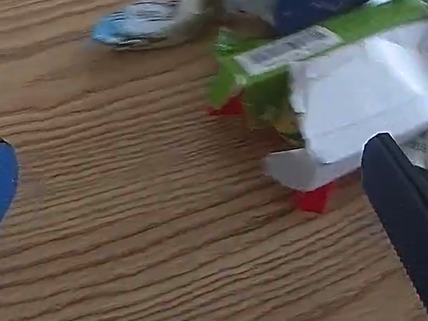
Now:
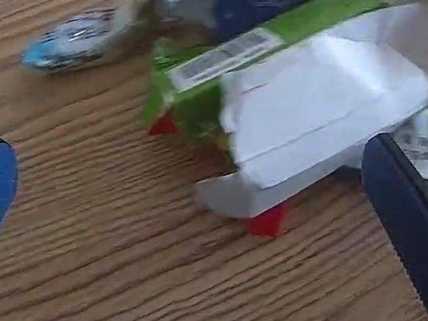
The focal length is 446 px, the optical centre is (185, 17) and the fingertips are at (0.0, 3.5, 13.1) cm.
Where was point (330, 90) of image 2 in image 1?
[380, 86]
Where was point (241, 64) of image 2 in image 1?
[306, 55]
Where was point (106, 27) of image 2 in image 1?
[172, 12]
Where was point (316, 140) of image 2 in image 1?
[368, 127]
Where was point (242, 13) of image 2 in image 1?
[302, 12]
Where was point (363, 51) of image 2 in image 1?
[409, 56]
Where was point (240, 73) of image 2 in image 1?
[306, 63]
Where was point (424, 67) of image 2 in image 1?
out of view
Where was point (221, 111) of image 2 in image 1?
[290, 95]
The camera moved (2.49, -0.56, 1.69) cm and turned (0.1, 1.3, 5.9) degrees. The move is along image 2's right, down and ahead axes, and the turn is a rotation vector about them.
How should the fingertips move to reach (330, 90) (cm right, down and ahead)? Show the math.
Match in image 1: (380, 86)
Lens distortion: too large to triangulate
Depth ≈ 13.9 cm
Right of the camera ≈ 4.8 cm
Down from the camera ≈ 2.4 cm
From the fingertips = (right, down, depth) - fingertips = (4.8, 2.4, 13.9) - (0.0, 3.5, 13.1) = (4.8, -1.1, 0.8) cm
Between the fingers? maybe
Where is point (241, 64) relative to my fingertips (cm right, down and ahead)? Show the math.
Match in image 1: (306, 55)
Lens distortion: small
Corrected for the turn = (306, 55) rotated by (-0.1, -1.3, -5.9) degrees = (299, 44)
Shift in x = 299 - 241 = 58 px
Pixels from centre = 299 - 185 = 114 px
Depth = (focal length * move right - pixels from centre * move ahead) / shift = (446 * 2.49 - 114 * 1.69) / 58 = (1110.54 - 192.66) / 58 = 917.88 / 58 = 15.8 cm
Right of the camera = (x - centre x) * depth / focal length = (241 - 185) * 15.8 / 446 = 2.0 cm
Down from the camera = (y - centre y) * depth / focal length = (64 - 17) * 15.8 / 446 = 1.7 cm
From the fingertips = (right, down, depth) - fingertips = (2.0, 1.7, 15.8) - (0.0, 3.5, 13.1) = (2.0, -1.8, 2.7) cm
Between the fingers? no
